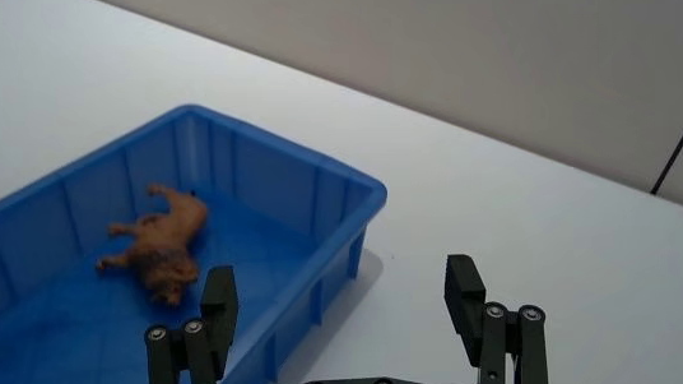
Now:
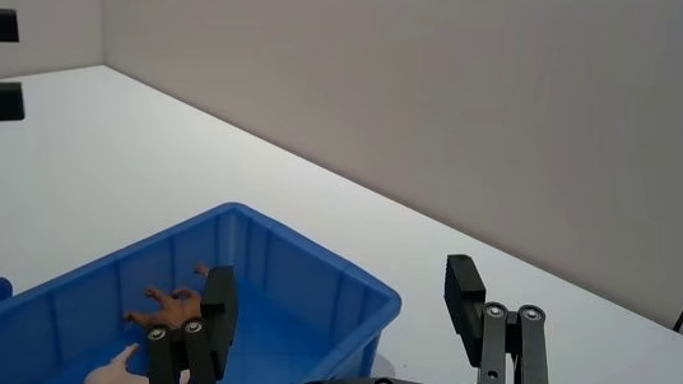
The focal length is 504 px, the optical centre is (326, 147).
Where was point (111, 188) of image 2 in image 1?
[48, 105]
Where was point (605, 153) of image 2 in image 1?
[588, 16]
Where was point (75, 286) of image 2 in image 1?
[14, 212]
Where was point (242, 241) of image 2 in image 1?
[204, 146]
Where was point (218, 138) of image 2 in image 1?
[164, 42]
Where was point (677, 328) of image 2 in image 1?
[655, 190]
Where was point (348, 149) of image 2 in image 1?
[309, 41]
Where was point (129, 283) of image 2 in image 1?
[80, 203]
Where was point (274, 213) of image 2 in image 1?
[236, 116]
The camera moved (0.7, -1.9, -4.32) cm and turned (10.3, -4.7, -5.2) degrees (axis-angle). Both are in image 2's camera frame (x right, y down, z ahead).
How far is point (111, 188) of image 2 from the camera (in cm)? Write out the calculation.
Match in image 1: (48, 105)
Lens distortion: small
Corrected for the turn = (48, 105) rotated by (-10.3, 4.7, 5.2) degrees = (101, 173)
Parallax in y = 173 - 188 = -15 px
Pixels from centre = 173 - 147 = 26 px
Depth = (focal length * move down - pixels from centre * move ahead) / parallax = (504 * (-1.9) - 26 * (-4.32)) / (-15) = (-957.6 - (-112.32)) / (-15) = -845.28 / (-15) = 56.4 cm
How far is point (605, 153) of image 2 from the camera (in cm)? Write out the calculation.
Match in image 1: (588, 16)
Lens distortion: small
Corrected for the turn = (588, 16) rotated by (-10.3, 4.7, 5.2) degrees = (642, 132)
Parallax in x = 642 - 605 = 37 px
Pixels from centre = 642 - 326 = 316 px
Depth = (focal length * move right - pixels from centre * move ahead) / parallax = (504 * 0.7 - 316 * (-4.32)) / 37 = (352.8 - (-1365.12)) / 37 = 1717.92 / 37 = 46.4 cm
